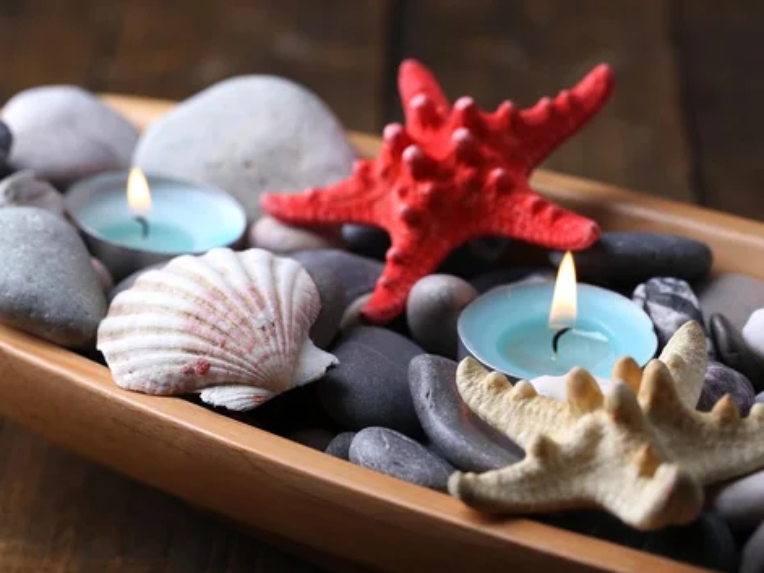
Prompt: Need depth of the red starfish from the camera. Report lengths in mm.
Response: The camera is 386 mm from the red starfish.

Prompt: what length is the blue wax candle near column 532, row 338
Report lengths in mm.
Response: Approximately 38 mm.

Prompt: The lit candle flame near column 565, row 296: how wide (mm)?
Response: roughly 4 mm

Prompt: How wide do my fingers need to spread to hold the scallop seashell near column 216, row 328 (mm)?
Response: About 41 mm, judging by the image.

Prompt: Along its longest axis, how long is the lit candle flame near column 565, row 296 (mm)?
Response: 15 mm.

Prompt: Estimate the true distance between the blue wax candle near column 532, row 338 and the red starfish near column 453, row 180. Report lengths in mm.
Response: Estimated: 38 mm.

Prompt: How long would the red starfish be if I held it up to a ruler (mm)?
Response: Approximately 72 mm.

Prompt: Tell me the actual length of the large gray stone near column 250, row 140. Report lengths in mm.
Response: I'd put the large gray stone near column 250, row 140 at 47 mm.

